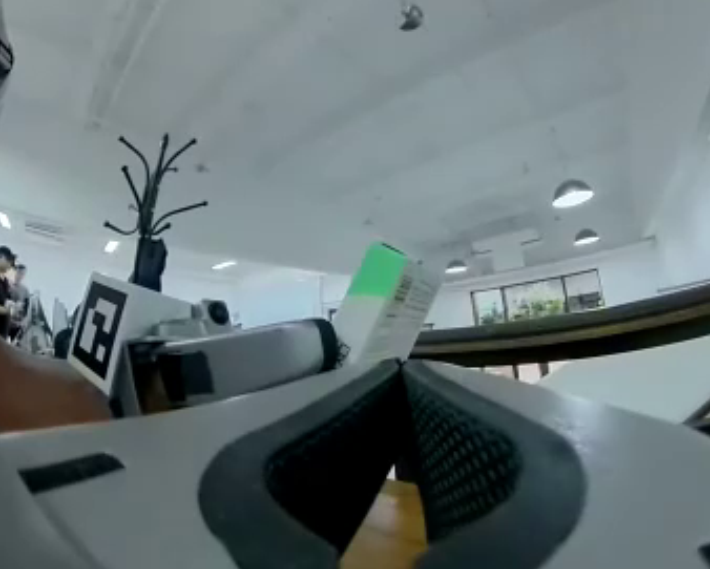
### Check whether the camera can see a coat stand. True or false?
true

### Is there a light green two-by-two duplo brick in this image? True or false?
false

